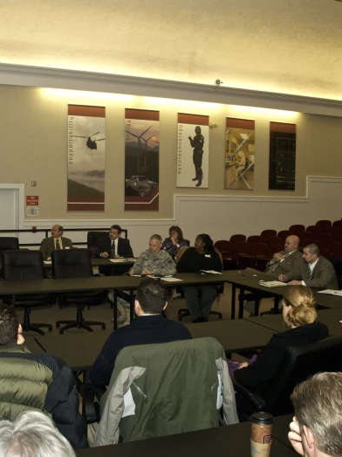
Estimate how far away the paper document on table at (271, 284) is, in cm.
582.2
